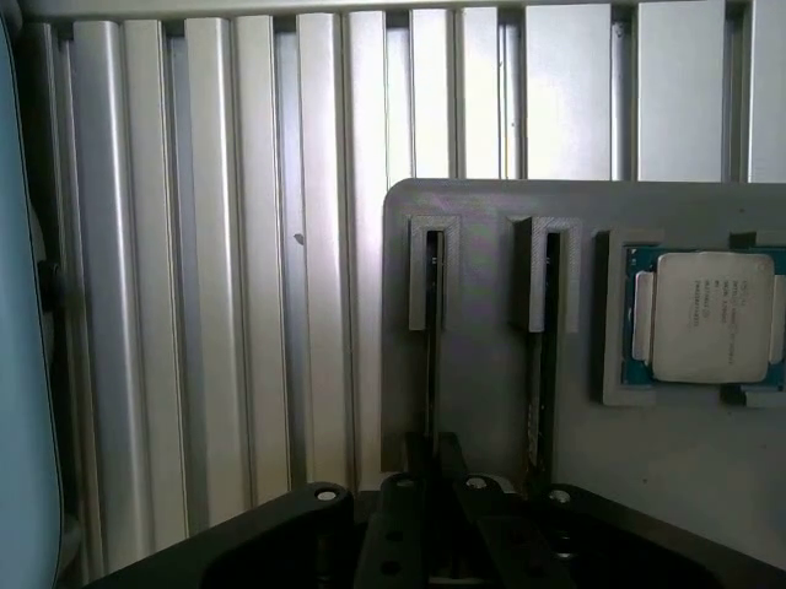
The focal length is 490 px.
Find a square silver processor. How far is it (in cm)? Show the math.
Position in the image: (710, 315)
Endpoints: (707, 382), (716, 250)
Size in the image = √((716 − 707)² + (382 − 250)²) = 132 px
Physical size ≈ 4.2 cm
Depth = focal length × physical size / size in the image = 490 × 4.2 / 132 = 15.6 cm
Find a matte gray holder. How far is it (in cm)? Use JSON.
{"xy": [491, 405], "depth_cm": 16.9}
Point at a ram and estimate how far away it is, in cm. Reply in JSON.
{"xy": [434, 356], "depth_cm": 15.7}
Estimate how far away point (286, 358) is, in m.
0.181
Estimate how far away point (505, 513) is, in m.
0.094
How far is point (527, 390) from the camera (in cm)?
16.8
